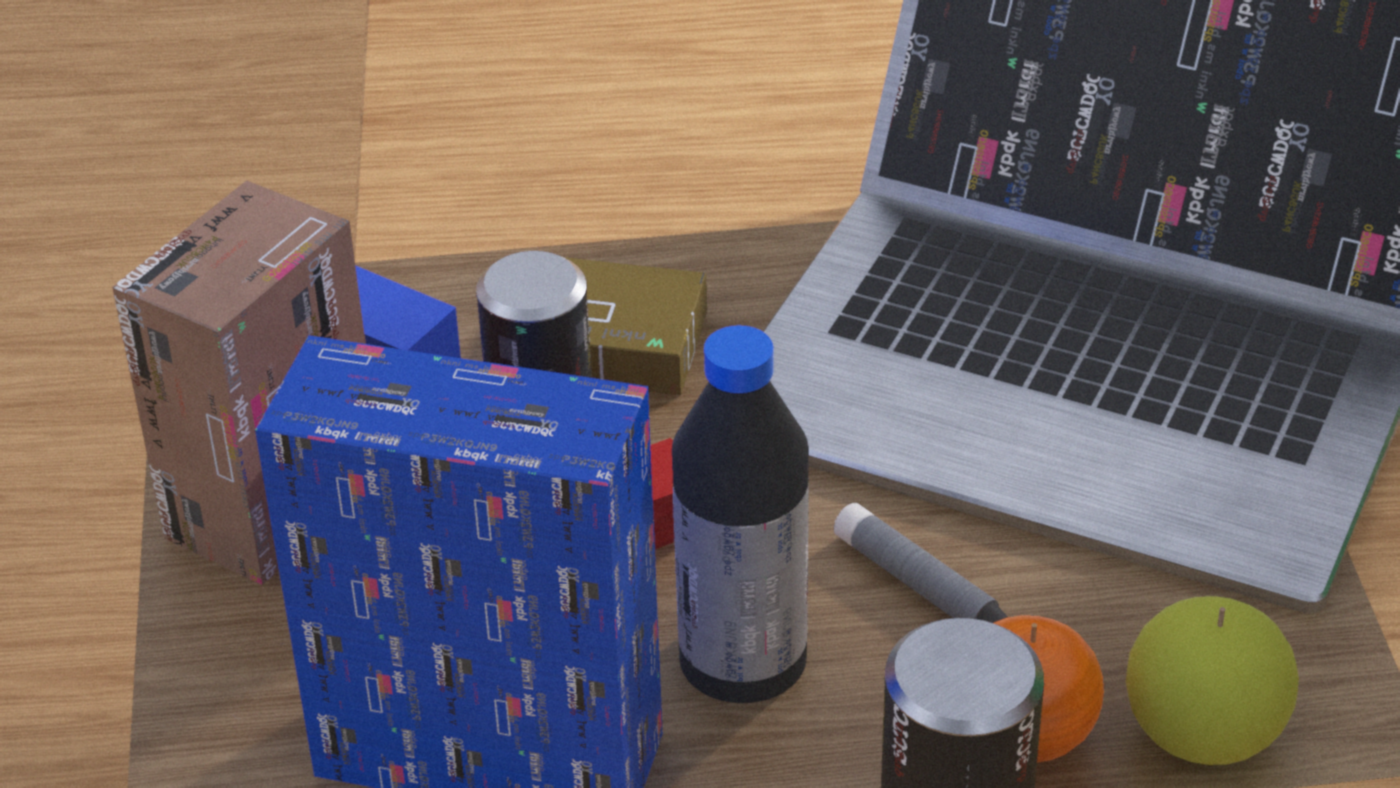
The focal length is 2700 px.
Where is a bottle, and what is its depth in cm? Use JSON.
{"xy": [741, 527], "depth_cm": 119.7}
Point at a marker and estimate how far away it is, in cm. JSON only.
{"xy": [915, 566], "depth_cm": 131.4}
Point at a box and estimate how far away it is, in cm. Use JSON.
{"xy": [643, 322], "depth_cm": 144.2}
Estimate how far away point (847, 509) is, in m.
1.343
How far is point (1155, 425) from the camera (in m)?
1.396
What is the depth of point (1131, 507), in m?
1.350
